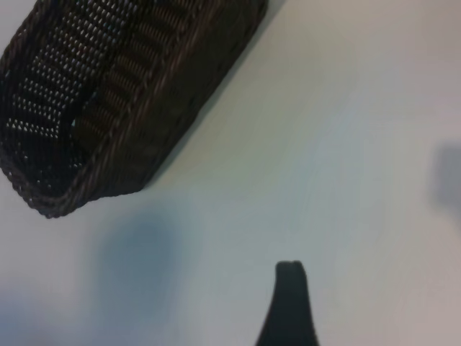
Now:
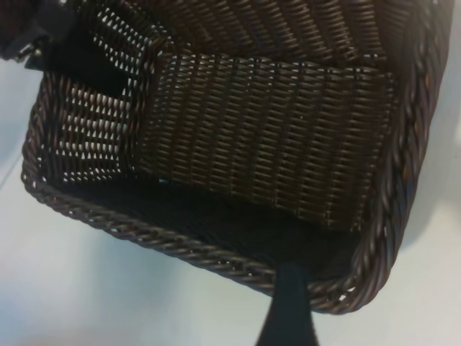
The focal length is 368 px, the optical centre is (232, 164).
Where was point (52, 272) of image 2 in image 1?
[57, 284]
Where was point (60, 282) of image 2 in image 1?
[66, 294]
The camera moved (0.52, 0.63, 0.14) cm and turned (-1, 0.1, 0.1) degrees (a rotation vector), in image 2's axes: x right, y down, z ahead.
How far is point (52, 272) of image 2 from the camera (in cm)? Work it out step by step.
Match in image 1: (57, 284)
Lens distortion: small
Without the rotation = (57, 284) rotated by (1, -0.1, -0.1) degrees = (57, 277)
Disparity in x = 57 - 52 = 5 px, too small to triangulate
Depth by eye ≈ 41.9 cm
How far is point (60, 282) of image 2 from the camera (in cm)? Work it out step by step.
Match in image 1: (66, 294)
Lens distortion: small
Without the rotation = (66, 294) rotated by (1, -0.1, -0.1) degrees = (66, 287)
Disparity in x = 66 - 60 = 6 px, too small to triangulate
Depth by eye ≈ 40.8 cm
